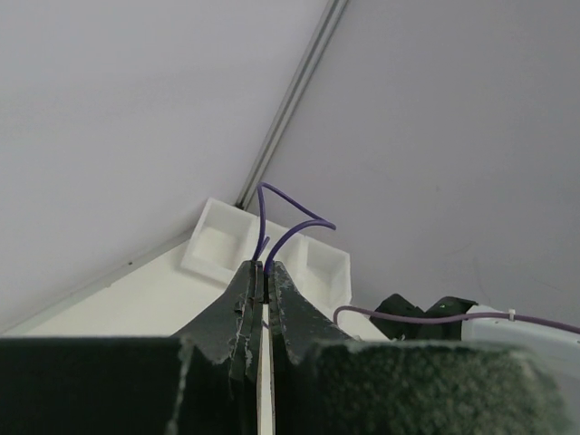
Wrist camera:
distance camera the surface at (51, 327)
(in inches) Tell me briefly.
About 24.4in.
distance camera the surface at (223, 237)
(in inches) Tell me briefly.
About 37.0in.
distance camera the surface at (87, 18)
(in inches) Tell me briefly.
About 15.1in.
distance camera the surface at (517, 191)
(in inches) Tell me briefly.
About 29.7in.
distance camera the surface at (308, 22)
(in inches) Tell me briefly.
About 30.8in.
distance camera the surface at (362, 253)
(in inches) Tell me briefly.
About 37.7in.
